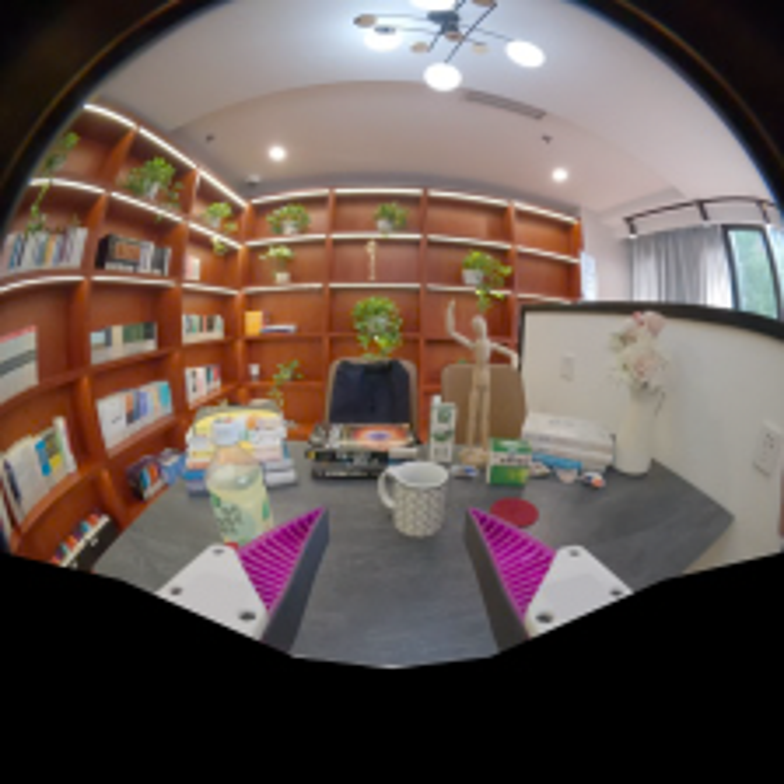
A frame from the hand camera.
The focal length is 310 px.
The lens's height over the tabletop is 31.1 centimeters.
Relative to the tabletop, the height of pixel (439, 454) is 2.3 centimeters.
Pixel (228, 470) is 16.9 centimeters above the tabletop.
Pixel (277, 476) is 1.8 centimeters above the tabletop.
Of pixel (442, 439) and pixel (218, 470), pixel (442, 439) is lower.
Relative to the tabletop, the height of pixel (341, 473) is 1.6 centimeters.
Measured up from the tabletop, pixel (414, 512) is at 4.5 centimeters.
